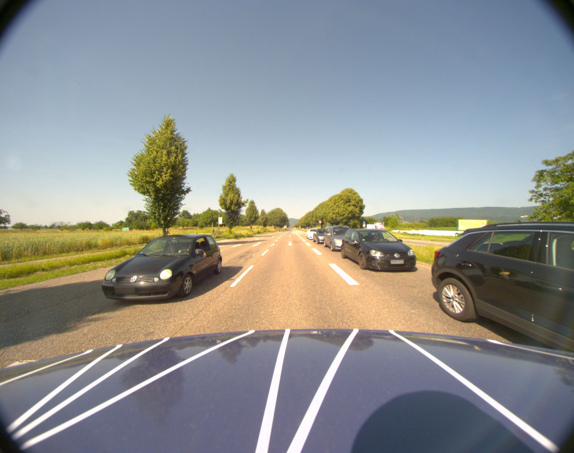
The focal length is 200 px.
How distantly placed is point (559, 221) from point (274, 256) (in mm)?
28411

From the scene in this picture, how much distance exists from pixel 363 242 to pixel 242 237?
30.1 meters

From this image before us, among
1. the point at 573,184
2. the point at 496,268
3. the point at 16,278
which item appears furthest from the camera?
the point at 573,184

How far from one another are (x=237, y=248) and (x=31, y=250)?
41.1ft

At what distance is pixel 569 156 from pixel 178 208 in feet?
128

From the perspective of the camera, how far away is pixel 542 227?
2021 cm

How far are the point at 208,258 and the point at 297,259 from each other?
5406mm

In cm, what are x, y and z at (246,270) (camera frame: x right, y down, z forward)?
(-169, 167, 813)

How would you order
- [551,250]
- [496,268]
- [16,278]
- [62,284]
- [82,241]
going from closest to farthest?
1. [551,250]
2. [496,268]
3. [62,284]
4. [16,278]
5. [82,241]

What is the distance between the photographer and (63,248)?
14.3 metres

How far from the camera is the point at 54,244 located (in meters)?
13.8

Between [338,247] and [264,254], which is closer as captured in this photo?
[338,247]

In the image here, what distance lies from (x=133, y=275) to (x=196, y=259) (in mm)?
1636

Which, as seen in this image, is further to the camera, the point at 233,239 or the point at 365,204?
the point at 365,204

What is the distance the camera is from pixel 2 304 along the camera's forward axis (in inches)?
195

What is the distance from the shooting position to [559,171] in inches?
794

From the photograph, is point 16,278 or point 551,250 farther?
point 16,278

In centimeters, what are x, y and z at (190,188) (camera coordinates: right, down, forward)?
(-929, -383, 1913)

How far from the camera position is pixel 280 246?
18.0 meters

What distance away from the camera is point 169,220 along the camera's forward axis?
16635 mm

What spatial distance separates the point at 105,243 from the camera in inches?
688

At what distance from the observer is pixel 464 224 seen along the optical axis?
94.3 feet

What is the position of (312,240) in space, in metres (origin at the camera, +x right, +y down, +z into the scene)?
(3.08, 1.44, 25.17)
